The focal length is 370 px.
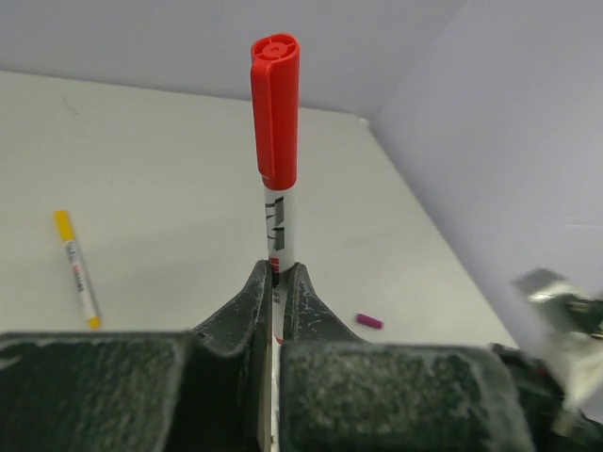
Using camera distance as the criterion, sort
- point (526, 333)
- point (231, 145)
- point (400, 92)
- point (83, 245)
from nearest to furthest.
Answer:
1. point (83, 245)
2. point (231, 145)
3. point (526, 333)
4. point (400, 92)

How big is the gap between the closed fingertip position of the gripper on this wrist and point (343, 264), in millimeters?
432

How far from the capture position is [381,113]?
2.991 ft

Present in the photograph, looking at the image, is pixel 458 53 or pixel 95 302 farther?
pixel 458 53

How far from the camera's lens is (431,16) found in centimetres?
73.0

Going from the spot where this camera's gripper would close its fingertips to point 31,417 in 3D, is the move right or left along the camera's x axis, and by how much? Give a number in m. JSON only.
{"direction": "left", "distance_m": 0.023}

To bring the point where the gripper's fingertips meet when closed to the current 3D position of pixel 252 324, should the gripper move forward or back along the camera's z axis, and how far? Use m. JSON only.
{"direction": "back", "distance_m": 0.063}

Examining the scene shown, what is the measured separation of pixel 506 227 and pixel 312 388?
0.774 metres

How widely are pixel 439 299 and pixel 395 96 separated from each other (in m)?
0.499

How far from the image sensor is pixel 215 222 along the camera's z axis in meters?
0.503

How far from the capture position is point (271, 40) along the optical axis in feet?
0.297

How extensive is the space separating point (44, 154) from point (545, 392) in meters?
0.537

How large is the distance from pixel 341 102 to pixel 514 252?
48.0 cm

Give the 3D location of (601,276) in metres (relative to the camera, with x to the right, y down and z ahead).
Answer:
(0.487, 0.077, 0.591)

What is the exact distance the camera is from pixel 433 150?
2.639 feet

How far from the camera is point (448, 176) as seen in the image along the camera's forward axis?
783 mm

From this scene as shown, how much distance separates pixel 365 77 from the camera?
2.639ft

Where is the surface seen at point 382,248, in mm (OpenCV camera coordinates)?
(144, 34, 646)

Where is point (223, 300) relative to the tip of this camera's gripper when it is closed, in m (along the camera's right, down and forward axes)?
(-0.093, 0.068, 0.291)

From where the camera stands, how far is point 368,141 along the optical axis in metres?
0.851

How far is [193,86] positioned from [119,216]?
0.307 meters

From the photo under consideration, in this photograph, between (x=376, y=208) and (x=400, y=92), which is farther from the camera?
(x=400, y=92)

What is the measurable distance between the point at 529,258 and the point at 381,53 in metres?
0.499

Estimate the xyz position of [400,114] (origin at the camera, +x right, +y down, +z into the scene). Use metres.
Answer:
(0.236, -0.268, 0.864)

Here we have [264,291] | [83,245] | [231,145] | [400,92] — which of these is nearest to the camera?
[264,291]

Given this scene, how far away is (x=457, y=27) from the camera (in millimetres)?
738

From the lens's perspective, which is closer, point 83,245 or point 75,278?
point 75,278
